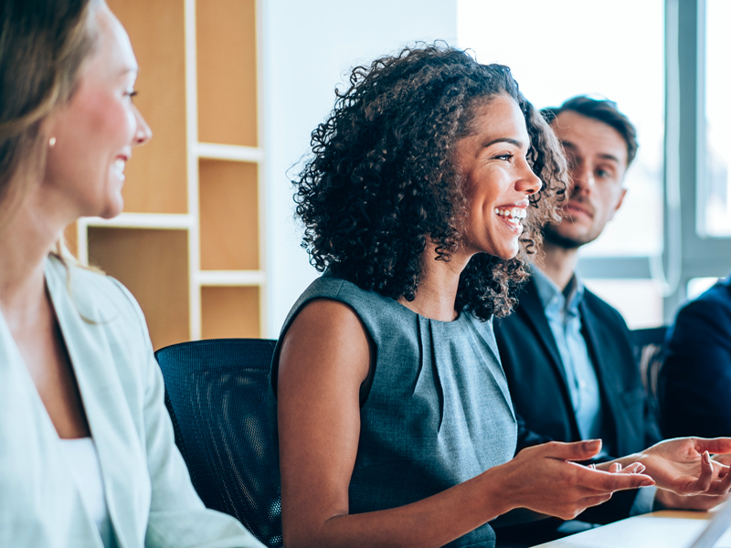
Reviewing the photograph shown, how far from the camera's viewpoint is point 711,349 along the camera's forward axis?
1.97 m

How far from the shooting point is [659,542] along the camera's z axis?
1.22 metres

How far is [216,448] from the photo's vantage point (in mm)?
1376

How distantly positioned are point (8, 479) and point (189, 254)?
1732mm

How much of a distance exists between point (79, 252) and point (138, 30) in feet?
2.15

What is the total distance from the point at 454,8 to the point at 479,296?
7.96 ft

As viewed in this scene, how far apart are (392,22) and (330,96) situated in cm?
41

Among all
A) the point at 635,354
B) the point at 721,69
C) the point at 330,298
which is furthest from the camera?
the point at 721,69

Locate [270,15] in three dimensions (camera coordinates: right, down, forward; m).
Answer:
(-0.28, -0.77, 3.02)

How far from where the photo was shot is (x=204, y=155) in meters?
2.65

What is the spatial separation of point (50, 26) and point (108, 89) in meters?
0.07

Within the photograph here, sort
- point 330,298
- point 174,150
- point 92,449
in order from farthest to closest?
point 174,150 > point 330,298 > point 92,449

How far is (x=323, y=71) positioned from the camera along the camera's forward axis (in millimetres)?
3192

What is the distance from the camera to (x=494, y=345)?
60.7 inches

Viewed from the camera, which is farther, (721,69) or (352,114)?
(721,69)

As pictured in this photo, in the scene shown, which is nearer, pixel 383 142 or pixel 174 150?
pixel 383 142

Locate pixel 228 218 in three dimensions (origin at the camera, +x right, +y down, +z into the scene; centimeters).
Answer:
(-38, -16, 286)

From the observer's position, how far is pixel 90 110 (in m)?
0.94

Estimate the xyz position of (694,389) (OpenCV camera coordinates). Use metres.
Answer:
(0.67, 0.24, 1.96)

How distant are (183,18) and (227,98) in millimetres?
294

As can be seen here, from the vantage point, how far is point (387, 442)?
130cm

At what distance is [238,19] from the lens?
279 cm
